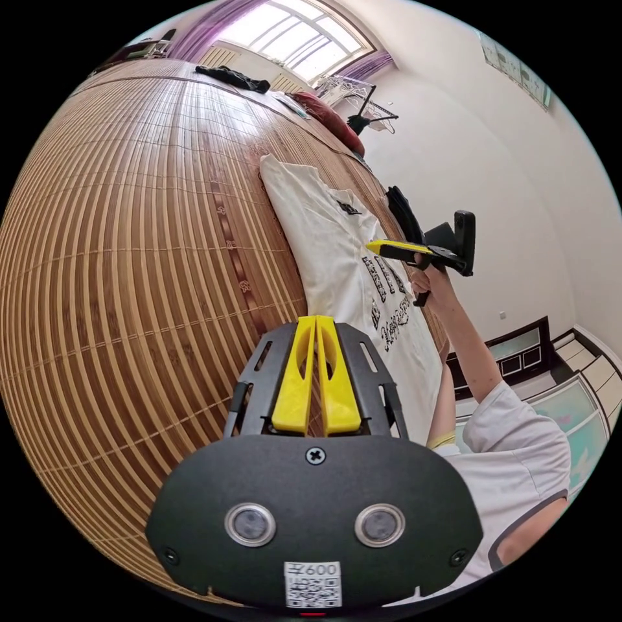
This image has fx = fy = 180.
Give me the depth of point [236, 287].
Depth: 0.197 m.
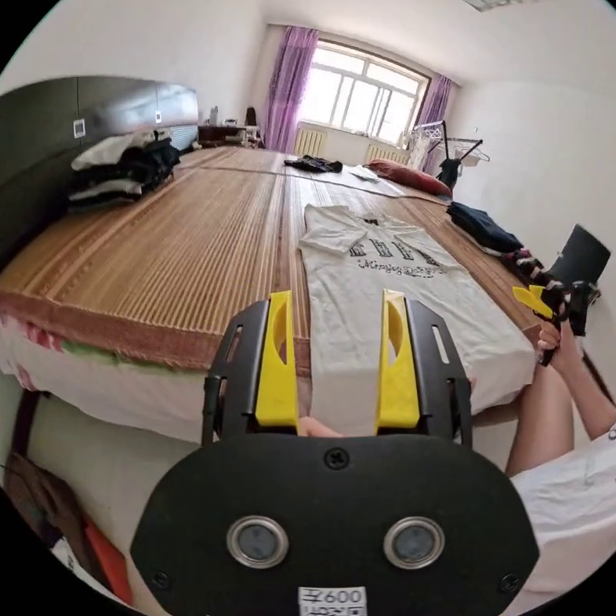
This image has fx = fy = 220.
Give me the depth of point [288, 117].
Depth: 3.244 m.
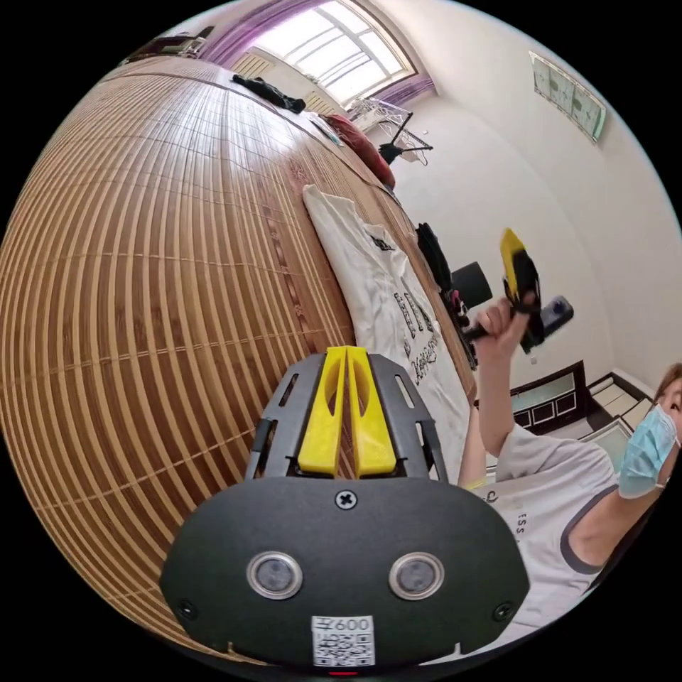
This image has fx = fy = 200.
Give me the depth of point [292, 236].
Depth: 0.276 m.
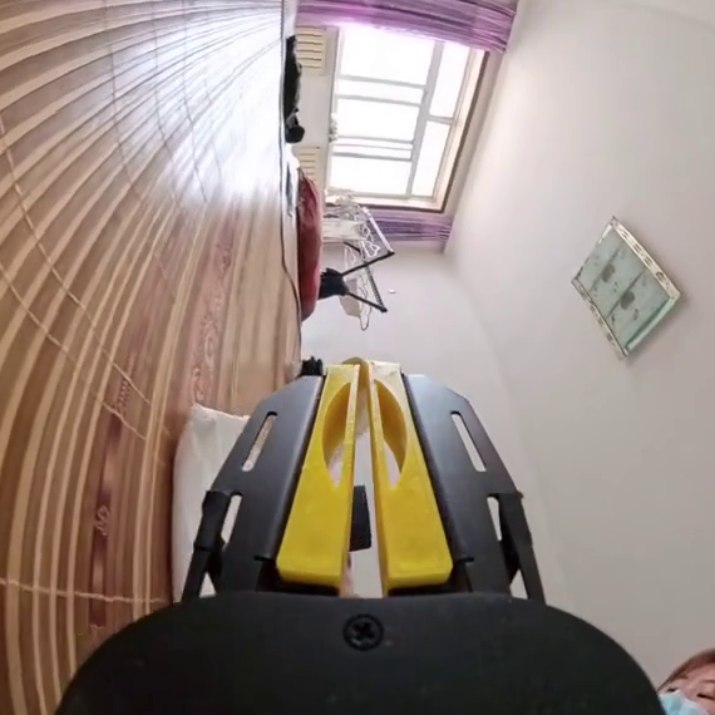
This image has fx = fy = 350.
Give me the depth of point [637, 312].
Depth: 2.175 m.
